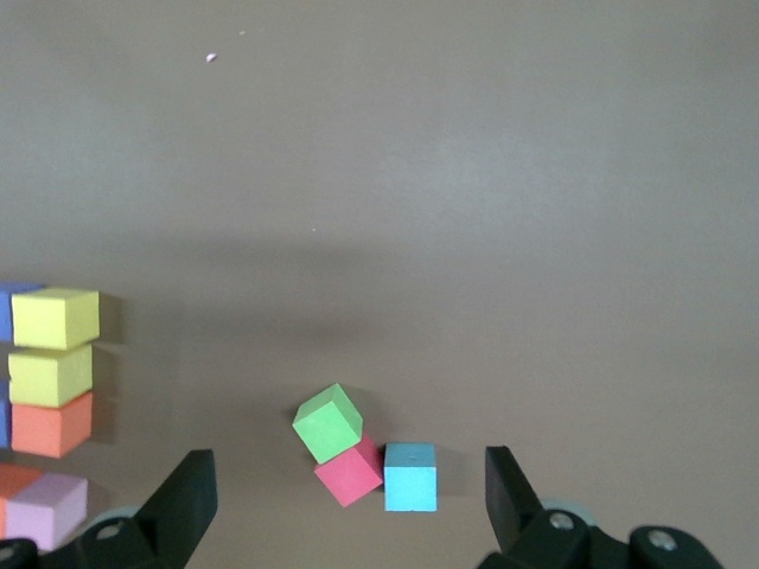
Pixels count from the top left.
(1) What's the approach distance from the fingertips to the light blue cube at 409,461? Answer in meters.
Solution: about 0.376 meters
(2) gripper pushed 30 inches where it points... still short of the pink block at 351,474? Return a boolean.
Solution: false
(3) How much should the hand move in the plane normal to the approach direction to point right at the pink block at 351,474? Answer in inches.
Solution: left: 0.9 inches, down: 8.2 inches
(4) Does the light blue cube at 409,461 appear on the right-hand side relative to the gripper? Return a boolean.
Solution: true
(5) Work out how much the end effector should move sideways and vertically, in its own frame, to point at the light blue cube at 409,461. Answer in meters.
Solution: right: 0.048 meters, down: 0.200 meters
